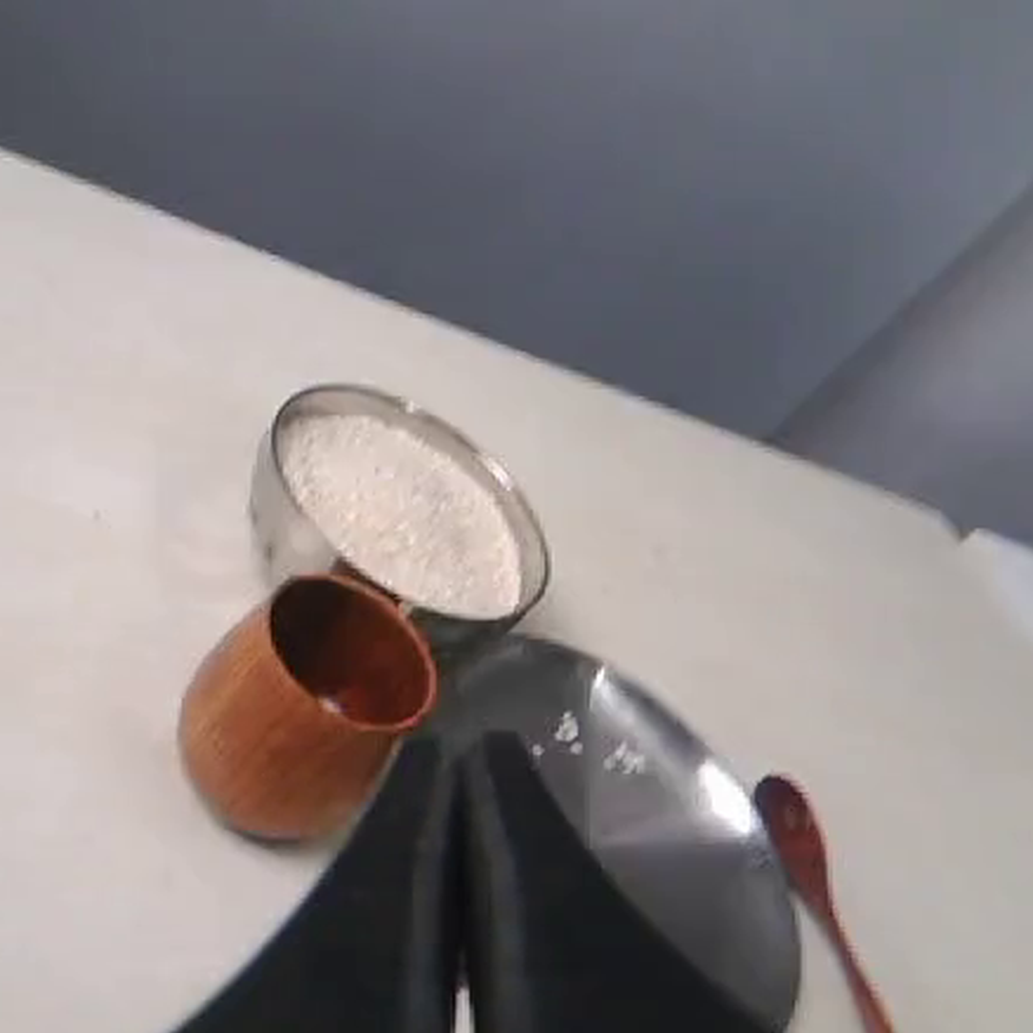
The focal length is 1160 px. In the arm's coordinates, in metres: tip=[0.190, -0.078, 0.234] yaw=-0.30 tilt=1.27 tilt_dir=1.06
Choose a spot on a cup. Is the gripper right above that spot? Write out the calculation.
Cup: pixel (303, 703)
Where the gripper would land: below the picture
Error right in the picture: about 0.064 m
Error up in the picture: about 0.162 m
Picture right, in the arm's axes = (cos(yaw), sin(yaw)) = (cos(-0.30), sin(-0.30)) = (0.955, -0.296)
Picture up, in the arm's axes = (-sin(yaw), cos(yaw)) = (0.296, 0.955)
Move = error right * picture right + error up * picture up = 0.064 * (0.955, -0.296) + 0.162 * (0.296, 0.955) = (0.109, 0.136) m
Target = tip + move = (0.190, -0.078) + (0.109, 0.136) = (0.299, 0.058) m
Distance to move = sqrt(0.109^2 + 0.136^2) = 0.174 m
Lined up (within 0.02 m)? 0.174 >= 0.02, so no
